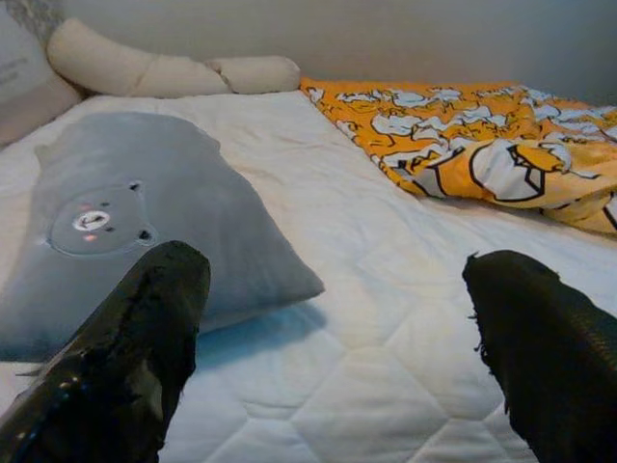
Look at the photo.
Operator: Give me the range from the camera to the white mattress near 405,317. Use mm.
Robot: approx. 407 mm
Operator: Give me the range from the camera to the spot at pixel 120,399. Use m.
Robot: approx. 0.061 m
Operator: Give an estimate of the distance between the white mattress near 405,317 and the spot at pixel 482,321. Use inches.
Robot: approx. 12.8 in
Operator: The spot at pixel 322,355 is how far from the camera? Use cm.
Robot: approx. 36.9 cm
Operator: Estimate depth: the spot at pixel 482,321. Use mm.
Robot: approx. 95 mm
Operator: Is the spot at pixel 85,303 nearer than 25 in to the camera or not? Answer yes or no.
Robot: yes
